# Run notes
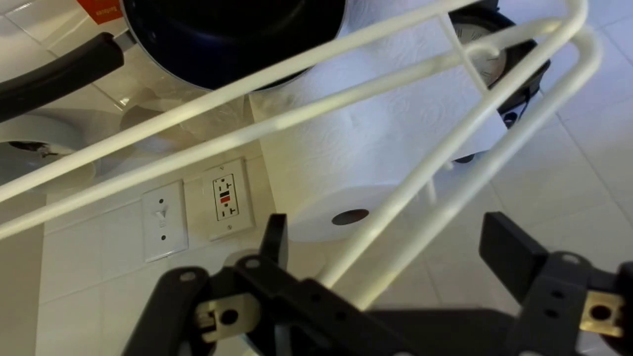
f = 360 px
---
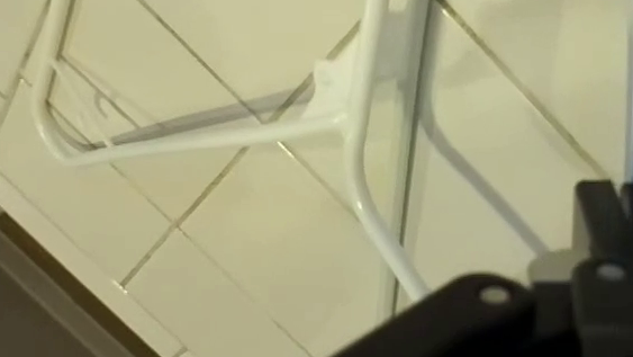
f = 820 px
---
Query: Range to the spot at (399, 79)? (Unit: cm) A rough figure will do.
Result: Roughly 29 centimeters.
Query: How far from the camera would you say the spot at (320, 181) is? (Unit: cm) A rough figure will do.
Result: Roughly 35 centimeters.
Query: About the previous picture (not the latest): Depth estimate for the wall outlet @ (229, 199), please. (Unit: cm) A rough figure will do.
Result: Roughly 54 centimeters.
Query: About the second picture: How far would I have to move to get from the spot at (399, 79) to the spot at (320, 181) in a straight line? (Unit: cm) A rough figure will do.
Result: Roughly 8 centimeters.
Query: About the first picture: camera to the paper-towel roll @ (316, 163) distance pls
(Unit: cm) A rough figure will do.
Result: Roughly 36 centimeters.
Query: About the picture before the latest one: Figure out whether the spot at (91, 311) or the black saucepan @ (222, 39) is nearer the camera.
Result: The black saucepan @ (222, 39).
